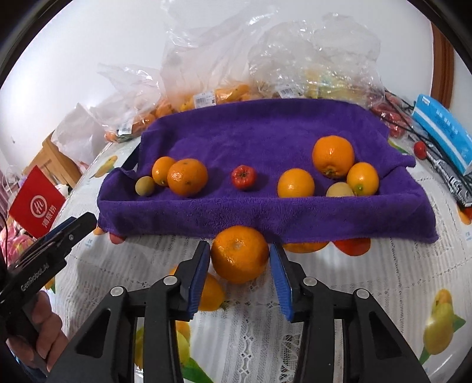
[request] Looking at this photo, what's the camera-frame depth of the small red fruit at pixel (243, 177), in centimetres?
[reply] That's 17 cm.
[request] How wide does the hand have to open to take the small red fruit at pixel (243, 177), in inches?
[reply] Around 1 in across.
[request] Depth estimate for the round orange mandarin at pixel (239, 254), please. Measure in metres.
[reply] Close to 0.11 m.
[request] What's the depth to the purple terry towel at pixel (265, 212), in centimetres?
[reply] I'd say 13 cm.
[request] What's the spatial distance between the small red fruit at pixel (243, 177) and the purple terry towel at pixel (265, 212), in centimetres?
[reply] Close to 5 cm.
